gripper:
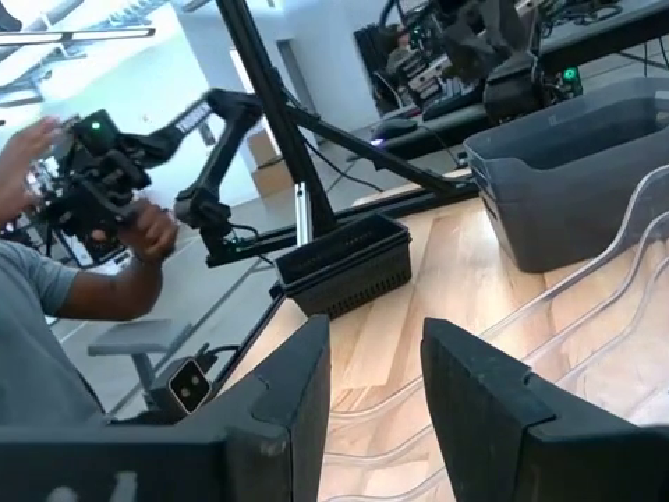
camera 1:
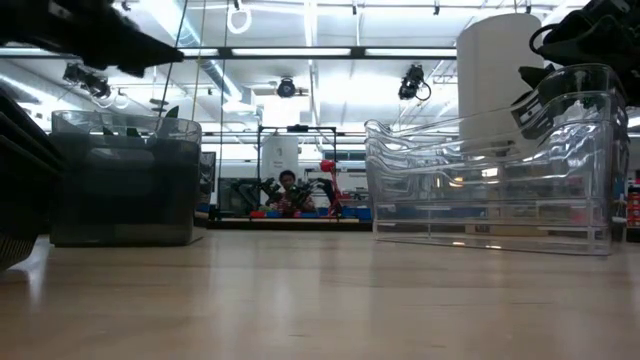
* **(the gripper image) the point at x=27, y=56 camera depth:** 414.3 cm
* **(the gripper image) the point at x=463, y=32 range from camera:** 46.1 cm
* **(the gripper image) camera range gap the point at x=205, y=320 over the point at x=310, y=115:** 194.4 cm
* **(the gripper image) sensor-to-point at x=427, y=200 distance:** 75.4 cm
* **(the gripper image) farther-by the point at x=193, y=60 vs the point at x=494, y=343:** 416.3 cm
